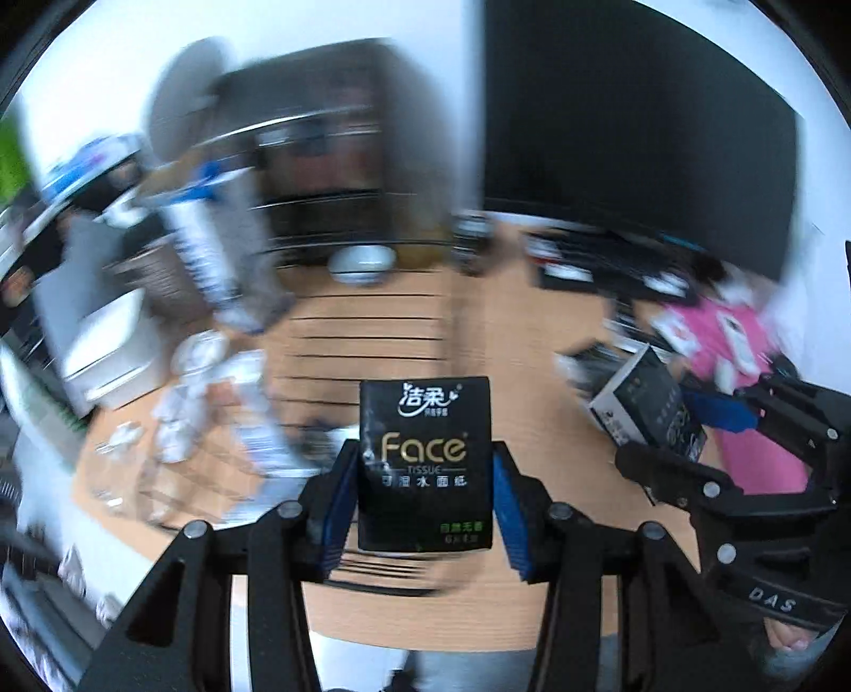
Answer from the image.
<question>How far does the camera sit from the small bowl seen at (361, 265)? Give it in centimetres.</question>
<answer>40.0 cm</answer>
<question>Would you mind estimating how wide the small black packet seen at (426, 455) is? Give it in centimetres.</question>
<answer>4.5 cm</answer>
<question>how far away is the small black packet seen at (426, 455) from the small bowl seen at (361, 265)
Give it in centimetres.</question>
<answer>34.2 cm</answer>
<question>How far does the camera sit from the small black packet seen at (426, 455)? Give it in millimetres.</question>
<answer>105 mm</answer>
